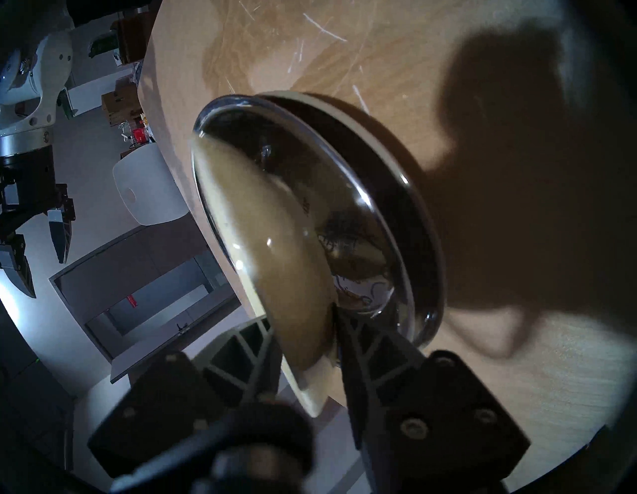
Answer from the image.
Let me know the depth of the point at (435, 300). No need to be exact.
11 cm.
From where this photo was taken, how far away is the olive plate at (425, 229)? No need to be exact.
10 cm.
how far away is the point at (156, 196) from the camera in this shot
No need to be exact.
121 cm.
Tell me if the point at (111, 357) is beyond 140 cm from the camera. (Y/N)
Y.
